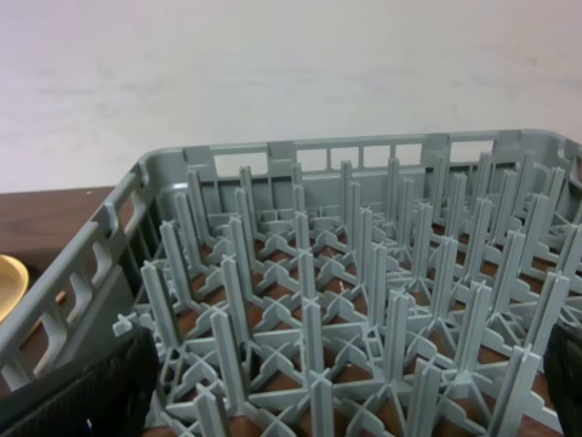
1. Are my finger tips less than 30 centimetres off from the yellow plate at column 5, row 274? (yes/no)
no
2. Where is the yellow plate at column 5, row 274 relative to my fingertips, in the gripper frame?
left 33.2 centimetres / down 13.9 centimetres / forward 24.8 centimetres
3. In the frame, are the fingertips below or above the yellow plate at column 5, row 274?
below
